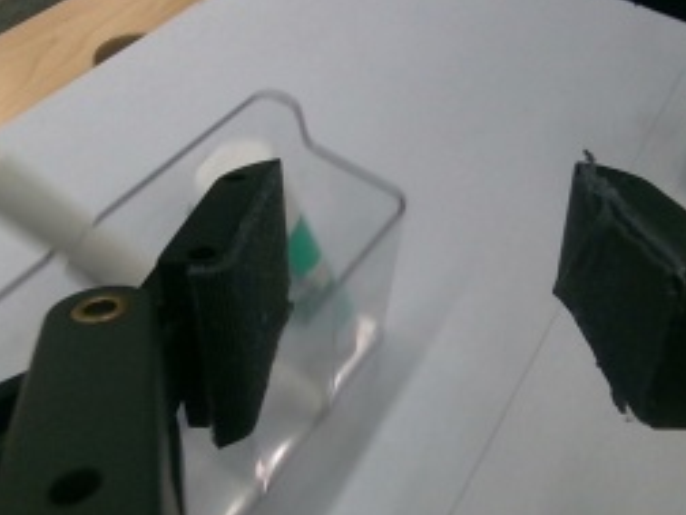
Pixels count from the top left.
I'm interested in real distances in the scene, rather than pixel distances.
Euclidean pixel [153, 58]–pixel [393, 284] = 21.3 centimeters
pixel [393, 284] z distance from camera = 27.4 centimeters
depth offset pixel [153, 58] relative to pixel [638, 491] = 14.9 centimeters
